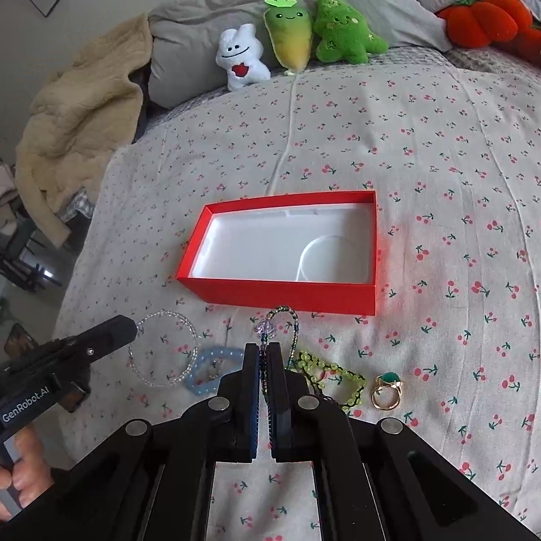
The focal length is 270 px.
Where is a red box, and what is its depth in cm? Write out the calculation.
Pixel: (241, 258)
Edge pixels: (276, 195), (276, 306)
Size in the image = 306 - 195 = 111 px
Real size ≈ 10.5 cm
Depth = focal length · real size / size in the image = 270 · 10.5 / 111 = 25.5 cm
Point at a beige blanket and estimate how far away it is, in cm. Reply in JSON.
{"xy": [85, 113], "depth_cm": 62.3}
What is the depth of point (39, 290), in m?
1.548
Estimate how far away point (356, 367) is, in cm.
19.7
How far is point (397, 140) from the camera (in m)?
0.279
